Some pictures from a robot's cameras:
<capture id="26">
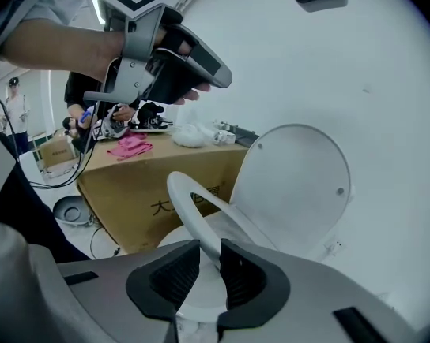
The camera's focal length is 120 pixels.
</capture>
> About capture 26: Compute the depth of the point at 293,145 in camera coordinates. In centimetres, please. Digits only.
30.3
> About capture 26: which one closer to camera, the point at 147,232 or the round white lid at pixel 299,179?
round white lid at pixel 299,179
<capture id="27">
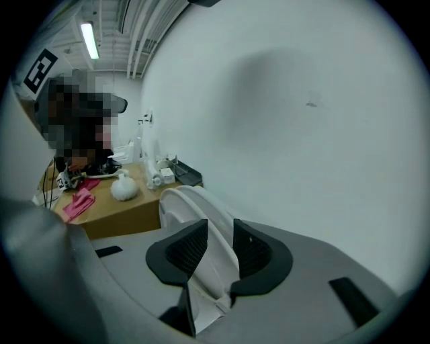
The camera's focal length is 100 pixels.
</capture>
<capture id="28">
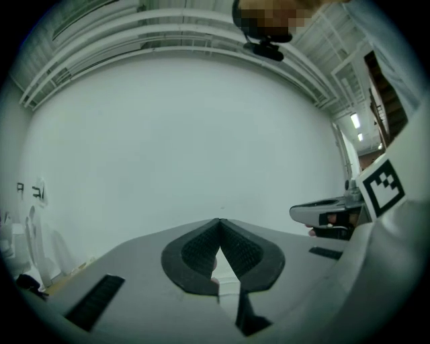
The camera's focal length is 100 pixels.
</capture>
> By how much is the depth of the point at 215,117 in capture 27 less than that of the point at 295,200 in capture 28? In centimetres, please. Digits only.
25.7
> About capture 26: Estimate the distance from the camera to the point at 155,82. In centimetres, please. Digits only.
13.0
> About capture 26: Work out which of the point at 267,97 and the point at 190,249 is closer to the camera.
point at 190,249
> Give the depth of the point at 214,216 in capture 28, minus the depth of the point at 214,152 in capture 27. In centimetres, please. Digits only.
7.7
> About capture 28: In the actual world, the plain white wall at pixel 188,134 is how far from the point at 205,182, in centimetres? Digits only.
29.8
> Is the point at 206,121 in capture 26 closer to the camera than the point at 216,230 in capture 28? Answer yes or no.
no
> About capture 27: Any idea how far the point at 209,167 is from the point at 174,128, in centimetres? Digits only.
44.0
